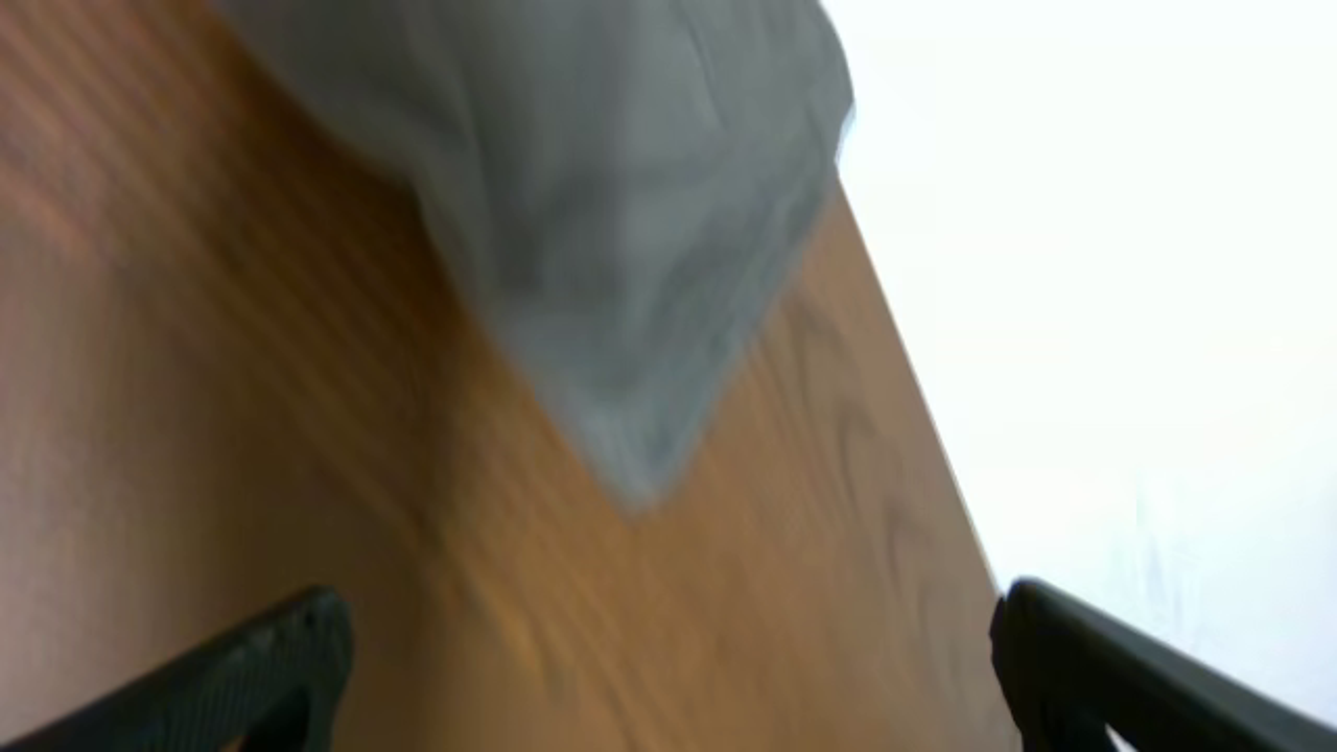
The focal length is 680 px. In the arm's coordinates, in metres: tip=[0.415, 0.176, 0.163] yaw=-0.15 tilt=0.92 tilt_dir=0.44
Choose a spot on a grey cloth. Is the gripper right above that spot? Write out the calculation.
Grey cloth: pixel (606, 132)
Going straight down, the gripper lands at: (258, 476)
Gap right in the picture ≈ 0.110 m
Gap up in the picture ≈ 0.130 m
Picture right, in the arm's axes = (cos(yaw), sin(yaw)) = (cos(-0.15), sin(-0.15)) = (0.989, -0.149)
Picture up, in the arm's axes = (-sin(yaw), cos(yaw)) = (0.149, 0.989)
Move = gap right · picture right + gap up · picture up = 0.110 · (0.989, -0.149) + 0.130 · (0.149, 0.989) = (0.128, 0.112) m
Goal = tip + move = (0.415, 0.176) + (0.128, 0.112) = (0.543, 0.288) m
Length of the move = √(0.128² + 0.112²) = 0.170 m
Lined up (within 0.02 m)? 0.170 ≥ 0.02, so no
